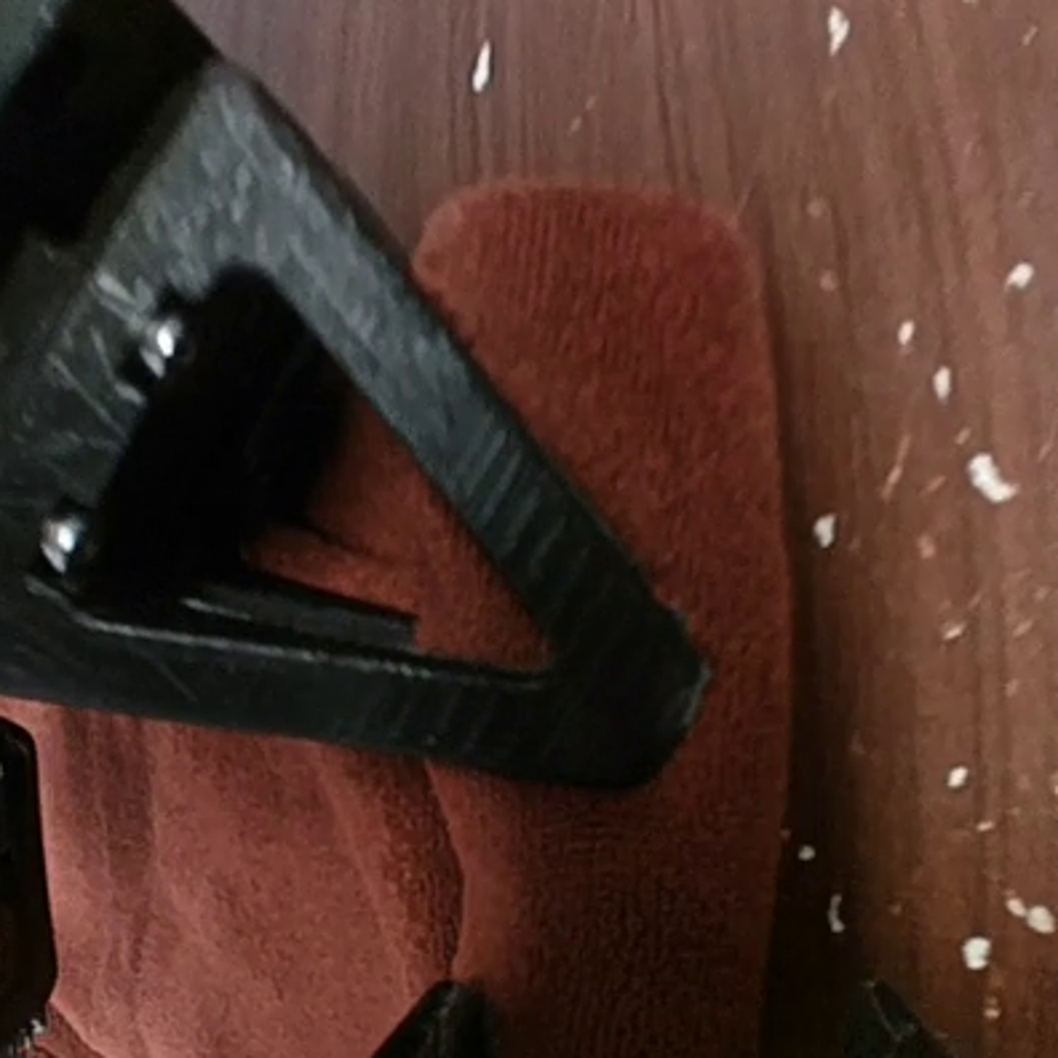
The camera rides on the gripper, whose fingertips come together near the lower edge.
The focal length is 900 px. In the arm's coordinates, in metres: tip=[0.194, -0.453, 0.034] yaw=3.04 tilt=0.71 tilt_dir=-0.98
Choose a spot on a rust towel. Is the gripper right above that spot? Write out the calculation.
Rust towel: at (263, 896)
Where the gripper would land: (660, 1029)
Gap right in the picture ~ -0.078 m
Gap up in the picture ~ 0.001 m
Picture right, in the arm's axes = (cos(yaw), sin(yaw)) = (cos(3.04), sin(3.04)) = (-0.995, 0.101)
Picture up, in the arm's axes = (-sin(yaw), cos(yaw)) = (-0.101, -0.995)
Move = gap right * picture right + gap up * picture up = -0.078 * (-0.995, 0.101) + 0.001 * (-0.101, -0.995) = (0.078, -0.009) m
New position = tip + move = (0.194, -0.453) + (0.078, -0.009) = (0.272, -0.462) m
Distance to move = sqrt(0.078**2 + (-0.009)**2) = 0.079 m
Lined up (within 0.02 m)? 0.079 >= 0.02, so no
